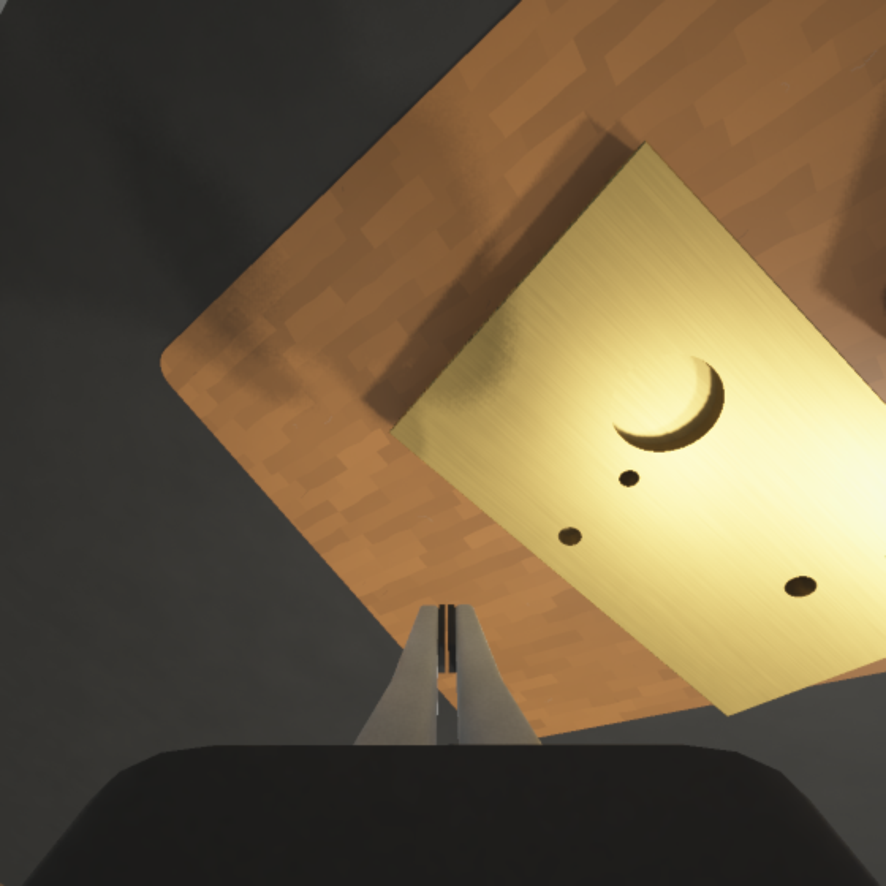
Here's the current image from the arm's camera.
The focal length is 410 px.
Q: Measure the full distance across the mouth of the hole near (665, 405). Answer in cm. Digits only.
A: 3.7
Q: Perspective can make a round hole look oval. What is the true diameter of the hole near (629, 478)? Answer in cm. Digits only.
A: 0.8
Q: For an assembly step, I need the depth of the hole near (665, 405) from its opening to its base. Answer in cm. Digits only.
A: 0.7
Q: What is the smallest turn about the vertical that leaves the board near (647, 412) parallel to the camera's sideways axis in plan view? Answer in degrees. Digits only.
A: 40
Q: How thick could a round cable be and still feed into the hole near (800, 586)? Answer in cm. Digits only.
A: 1.1
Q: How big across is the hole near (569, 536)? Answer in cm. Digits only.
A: 1.0
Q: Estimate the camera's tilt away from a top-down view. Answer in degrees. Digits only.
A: 28
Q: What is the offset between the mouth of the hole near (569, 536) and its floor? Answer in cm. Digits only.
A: 0.7
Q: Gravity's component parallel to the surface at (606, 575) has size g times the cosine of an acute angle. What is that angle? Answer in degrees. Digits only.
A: 90
